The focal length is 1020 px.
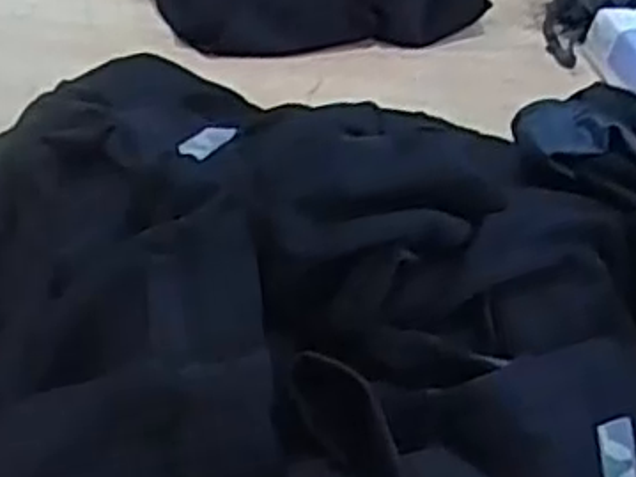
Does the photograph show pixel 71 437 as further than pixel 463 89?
No

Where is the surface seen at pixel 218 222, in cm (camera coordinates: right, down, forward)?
(-5.1, -0.8, 51.0)

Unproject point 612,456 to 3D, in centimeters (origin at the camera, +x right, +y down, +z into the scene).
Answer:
(15.1, 11.3, 54.8)

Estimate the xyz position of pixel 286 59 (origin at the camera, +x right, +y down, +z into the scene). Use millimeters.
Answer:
(-32, -175, 992)

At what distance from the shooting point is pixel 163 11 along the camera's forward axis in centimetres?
98.1

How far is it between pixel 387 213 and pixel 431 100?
426 millimetres

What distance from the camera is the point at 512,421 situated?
52.9 cm

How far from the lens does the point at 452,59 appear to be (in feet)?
3.373

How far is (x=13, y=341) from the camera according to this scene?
0.508m

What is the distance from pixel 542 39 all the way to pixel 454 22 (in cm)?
9.6

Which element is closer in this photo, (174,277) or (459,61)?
(174,277)

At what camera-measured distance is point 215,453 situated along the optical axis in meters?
0.470

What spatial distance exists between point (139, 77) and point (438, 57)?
359 mm

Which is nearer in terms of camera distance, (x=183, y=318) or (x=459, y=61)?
(x=183, y=318)

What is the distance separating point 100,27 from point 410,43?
31.1cm

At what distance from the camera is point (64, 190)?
1.867 feet

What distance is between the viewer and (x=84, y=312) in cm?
50.4

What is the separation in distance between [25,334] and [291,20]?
578mm

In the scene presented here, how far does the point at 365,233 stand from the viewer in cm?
55.6

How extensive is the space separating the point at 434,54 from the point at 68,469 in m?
0.677

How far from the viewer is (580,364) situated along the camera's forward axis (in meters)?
0.558
